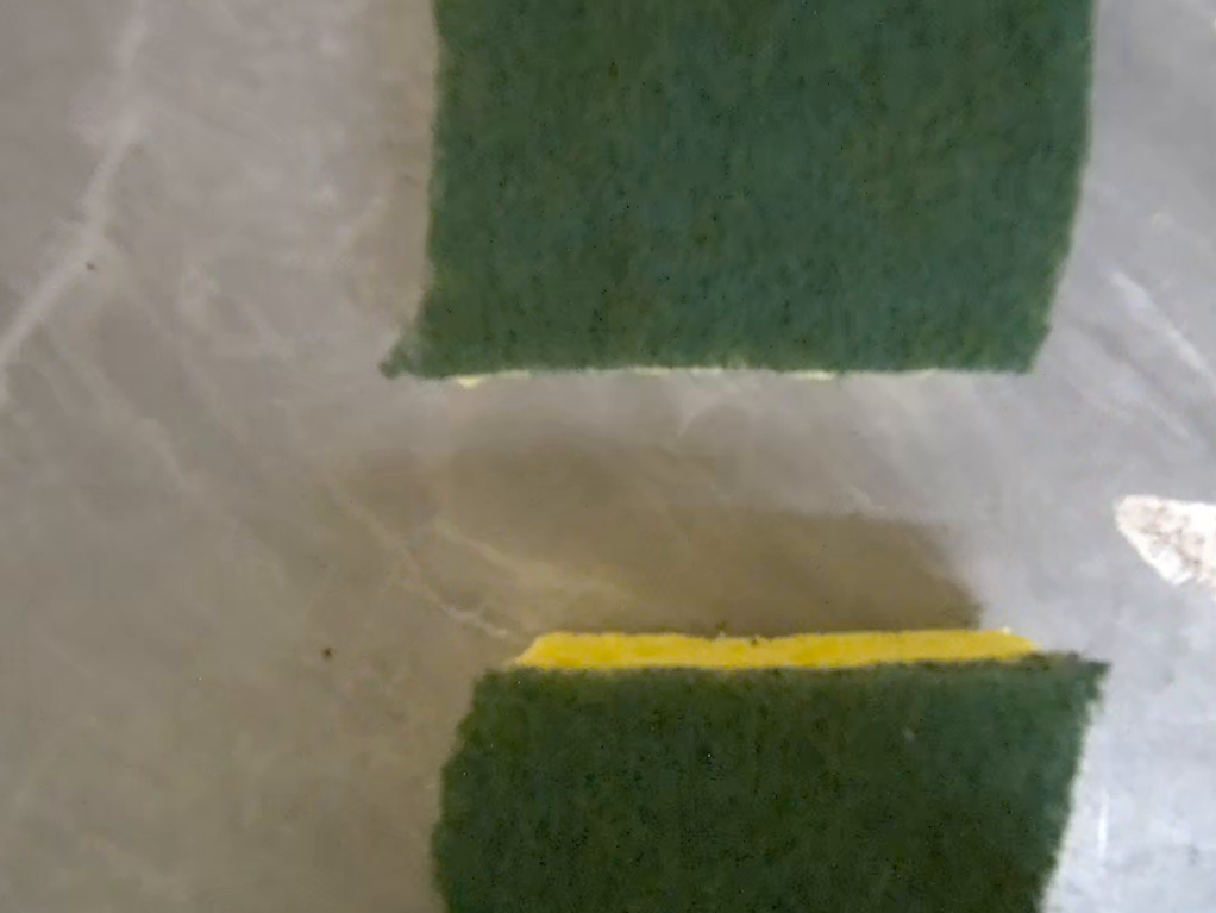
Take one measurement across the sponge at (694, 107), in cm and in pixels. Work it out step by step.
Physical size ~ 6.6 cm
Endpoints: (438, 107), (1086, 107)
Size in pixels = 1086 - 438 = 648 px
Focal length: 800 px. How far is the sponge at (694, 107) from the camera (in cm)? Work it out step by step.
Depth = focal length * physical size / size in pixels = 800 * 6.6 / 648 = 8.1 cm
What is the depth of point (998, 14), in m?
0.082
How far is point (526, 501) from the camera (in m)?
0.097
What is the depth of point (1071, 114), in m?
0.084
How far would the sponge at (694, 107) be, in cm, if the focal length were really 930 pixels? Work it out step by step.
Depth = focal length * physical size / size in pixels = 930 * 6.6 / 648 = 9.5 cm
